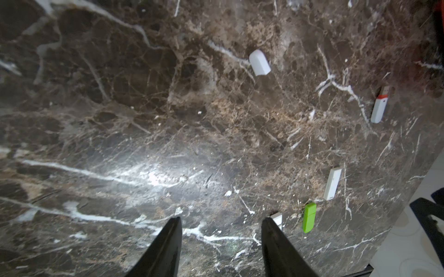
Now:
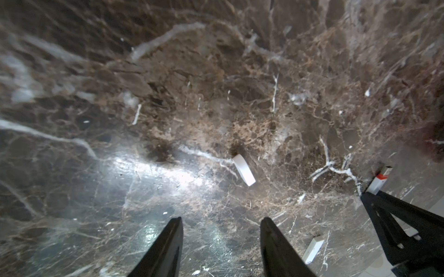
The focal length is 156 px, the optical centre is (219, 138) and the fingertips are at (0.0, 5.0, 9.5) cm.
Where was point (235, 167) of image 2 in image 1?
[252, 69]
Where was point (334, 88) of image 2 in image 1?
out of view
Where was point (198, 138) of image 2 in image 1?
[221, 35]
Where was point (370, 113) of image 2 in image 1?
[356, 25]
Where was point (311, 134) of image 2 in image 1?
[309, 42]
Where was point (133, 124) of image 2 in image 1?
[175, 16]
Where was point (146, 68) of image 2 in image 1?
out of view
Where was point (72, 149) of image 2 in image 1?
[133, 34]
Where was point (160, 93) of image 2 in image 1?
out of view
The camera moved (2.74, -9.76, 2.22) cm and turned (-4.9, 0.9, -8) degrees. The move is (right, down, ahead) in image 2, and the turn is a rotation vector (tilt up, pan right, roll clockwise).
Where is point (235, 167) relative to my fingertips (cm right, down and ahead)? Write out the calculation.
In image 1: (252, 69)
Lens distortion: small
Without the rotation = (252, 69) rotated by (4.9, -0.9, 8) degrees = (261, 58)
Shift in y = 58 − 167 = -109 px
Pixels from centre = 58 − 138 = -80 px
Depth = (focal length × move down − pixels from centre × move ahead) / shift = (156 × (-9.76) − (-80) × 2.22) / (-109) = (-1522.56 − (-177.6)) / (-109) = -1344.96 / (-109) = 12.3 cm
Right of the camera = (x − centre x) × depth / focal length = (235 − 219) × 12.3 / 156 = 1.3 cm
Down from the camera = (y − centre y) × depth / focal length = (167 − 138) × 12.3 / 156 = 2.3 cm
Offset = (right, down, depth) − fingertips = (1.3, 2.3, 12.3) − (0.0, 5.0, 9.5) = (1.3, -2.7, 2.8) cm
Between the fingers? no
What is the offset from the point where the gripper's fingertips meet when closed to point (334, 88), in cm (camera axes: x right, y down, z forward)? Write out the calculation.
In image 1: out of view, so can't triangulate
Estimated depth ≈ 13.0 cm
Right of the camera ≈ 9.6 cm
Down from the camera ≈ -3.9 cm
Offset = (right, down, depth) − fingertips = (9.6, -3.9, 13.0) − (0.0, 5.0, 9.5) = (9.6, -8.9, 3.5) cm
Between the fingers? no
